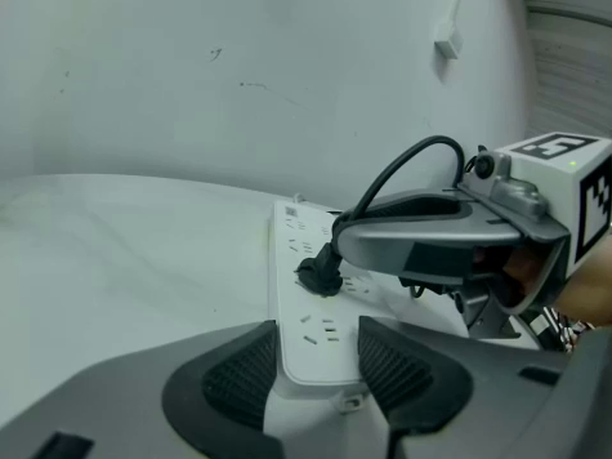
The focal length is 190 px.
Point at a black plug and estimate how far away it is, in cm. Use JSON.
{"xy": [320, 276], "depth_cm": 12.0}
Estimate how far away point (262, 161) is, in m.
0.360
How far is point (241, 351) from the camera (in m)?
0.063
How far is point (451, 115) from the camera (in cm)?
57.5
